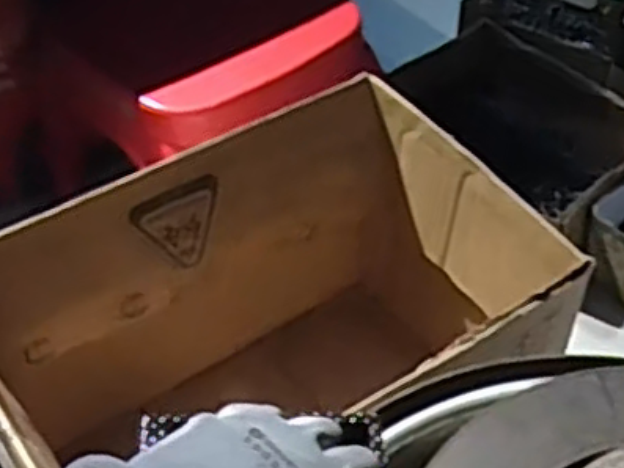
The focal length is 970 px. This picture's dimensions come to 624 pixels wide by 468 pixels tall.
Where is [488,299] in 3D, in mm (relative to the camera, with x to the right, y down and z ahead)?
(141, 52, 771)

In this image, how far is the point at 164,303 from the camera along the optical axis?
0.778 metres

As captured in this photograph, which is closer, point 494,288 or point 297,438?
point 297,438

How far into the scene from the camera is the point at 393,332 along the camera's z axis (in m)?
1.003

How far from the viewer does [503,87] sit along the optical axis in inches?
39.95

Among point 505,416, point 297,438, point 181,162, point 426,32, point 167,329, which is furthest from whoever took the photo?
point 426,32

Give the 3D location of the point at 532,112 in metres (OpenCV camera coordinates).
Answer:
(0.233, -0.129, 1.018)

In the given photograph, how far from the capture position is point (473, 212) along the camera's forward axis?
2.439 feet

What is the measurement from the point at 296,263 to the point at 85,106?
0.927 feet

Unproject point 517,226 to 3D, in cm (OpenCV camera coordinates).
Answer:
(15.1, -0.5, 70.5)

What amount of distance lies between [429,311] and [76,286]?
404 mm

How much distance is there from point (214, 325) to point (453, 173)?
0.250 m

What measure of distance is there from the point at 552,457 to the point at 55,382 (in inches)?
17.17

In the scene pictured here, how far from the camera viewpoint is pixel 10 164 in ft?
3.197

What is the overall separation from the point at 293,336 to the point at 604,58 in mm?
446

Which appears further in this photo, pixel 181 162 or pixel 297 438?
pixel 181 162

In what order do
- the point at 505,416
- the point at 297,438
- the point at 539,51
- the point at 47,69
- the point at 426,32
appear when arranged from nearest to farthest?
the point at 297,438 → the point at 505,416 → the point at 47,69 → the point at 539,51 → the point at 426,32

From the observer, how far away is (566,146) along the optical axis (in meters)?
1.016

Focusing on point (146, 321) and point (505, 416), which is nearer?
point (505, 416)

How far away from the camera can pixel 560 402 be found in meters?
0.495

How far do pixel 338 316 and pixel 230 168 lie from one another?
0.294 m

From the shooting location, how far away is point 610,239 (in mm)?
911

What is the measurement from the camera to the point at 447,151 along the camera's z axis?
0.737m
